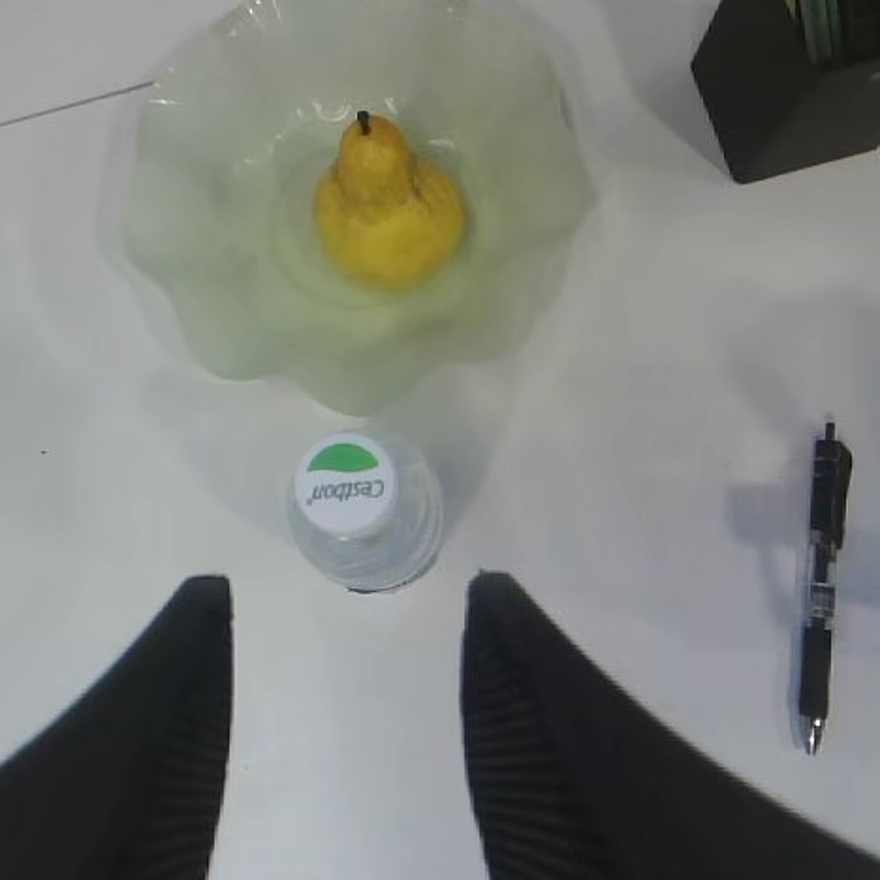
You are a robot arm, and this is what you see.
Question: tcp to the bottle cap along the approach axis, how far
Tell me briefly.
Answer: Estimated 5.9 inches.

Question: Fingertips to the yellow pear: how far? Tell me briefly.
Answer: It's 12.5 inches.

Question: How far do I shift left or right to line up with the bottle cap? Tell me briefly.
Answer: 0.1 inches right, approximately.

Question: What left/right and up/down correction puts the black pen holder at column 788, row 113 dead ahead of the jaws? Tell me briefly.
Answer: Move the gripper 7.7 inches right and 1.7 inches up.

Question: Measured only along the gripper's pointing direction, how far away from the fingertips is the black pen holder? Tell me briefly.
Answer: 12.6 inches along the approach axis.

